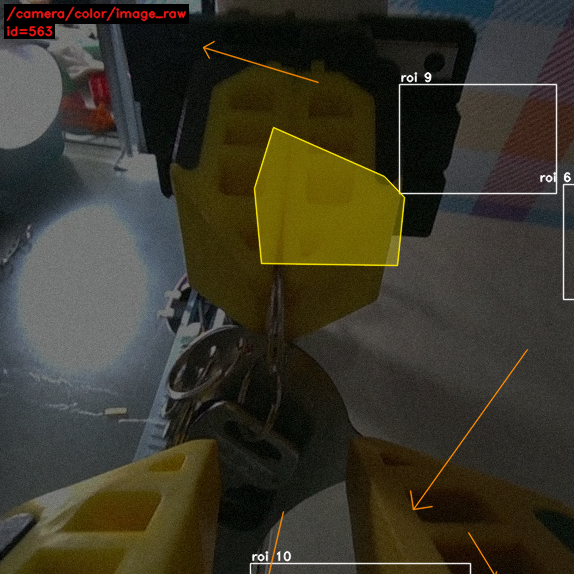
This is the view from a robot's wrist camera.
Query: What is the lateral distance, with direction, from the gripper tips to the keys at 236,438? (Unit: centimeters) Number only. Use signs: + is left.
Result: 1.0
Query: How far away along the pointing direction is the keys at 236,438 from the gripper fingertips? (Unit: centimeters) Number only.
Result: 1.3
